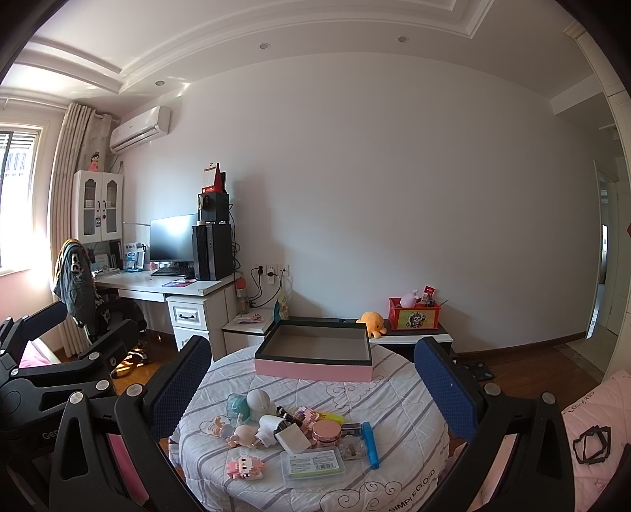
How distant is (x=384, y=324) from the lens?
62.92 inches

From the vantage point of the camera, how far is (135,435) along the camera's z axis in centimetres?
4.3

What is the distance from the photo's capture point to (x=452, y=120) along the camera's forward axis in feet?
4.673

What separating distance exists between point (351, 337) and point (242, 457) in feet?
1.757

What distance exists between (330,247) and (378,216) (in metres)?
0.405

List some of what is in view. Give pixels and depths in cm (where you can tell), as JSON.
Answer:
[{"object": "clear lidded case", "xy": [312, 463]}, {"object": "open pink box", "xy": [314, 371], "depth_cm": 54.0}, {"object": "low cabinet", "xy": [414, 335]}, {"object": "white desk", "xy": [166, 286], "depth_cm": 139.8}, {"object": "striped quilt", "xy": [398, 465], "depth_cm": 27.3}, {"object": "rose-gold jar", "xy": [326, 432], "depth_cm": 31.9}]

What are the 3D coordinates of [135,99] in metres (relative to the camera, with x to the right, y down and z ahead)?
(-1.868, -1.819, 1.577)

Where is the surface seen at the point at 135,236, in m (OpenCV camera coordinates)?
(-1.794, -0.337, 1.988)

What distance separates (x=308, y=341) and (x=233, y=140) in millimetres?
1710

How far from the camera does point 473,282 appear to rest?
5.210ft

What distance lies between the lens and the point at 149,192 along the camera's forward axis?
187.7 centimetres

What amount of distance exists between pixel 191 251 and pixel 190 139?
1037mm

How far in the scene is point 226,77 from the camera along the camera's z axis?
1608mm

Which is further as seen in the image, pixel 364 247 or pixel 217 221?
pixel 364 247

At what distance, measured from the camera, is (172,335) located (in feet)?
6.897

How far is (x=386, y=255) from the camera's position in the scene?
166.4 centimetres

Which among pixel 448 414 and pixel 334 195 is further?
pixel 334 195

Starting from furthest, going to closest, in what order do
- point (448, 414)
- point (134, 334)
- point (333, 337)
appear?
point (333, 337), point (134, 334), point (448, 414)
